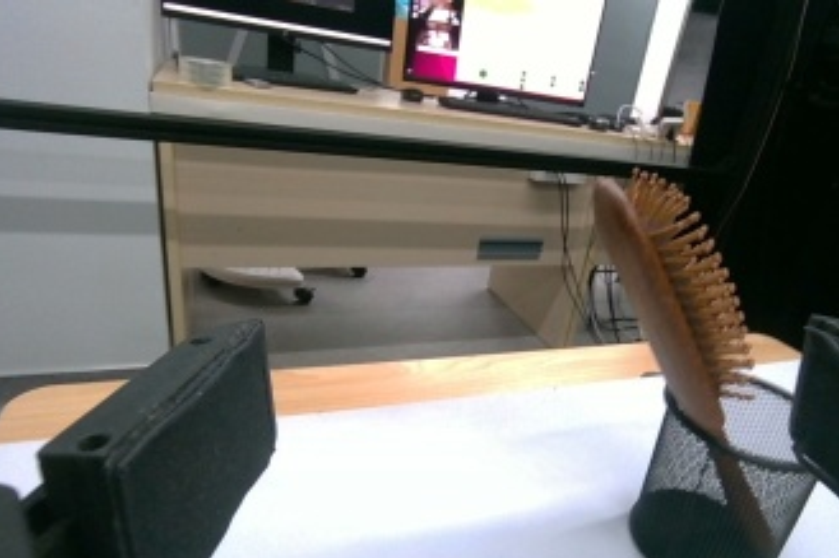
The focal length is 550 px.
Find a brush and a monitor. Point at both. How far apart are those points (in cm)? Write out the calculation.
Brush: at (656, 243), depth ≈ 23.0 cm
Monitor: at (493, 47), depth ≈ 166.2 cm
Offset across the image ≈ 75.3 cm
Depth offset = 166.2 − 23.0 = 143.2 cm
Straight-line distance = √(offset across the image² + depth offset²) = √(75.3² + 143.2²) = 161.8 cm
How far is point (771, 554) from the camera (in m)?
0.292
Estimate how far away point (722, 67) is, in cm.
131.9
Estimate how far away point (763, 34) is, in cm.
130.1
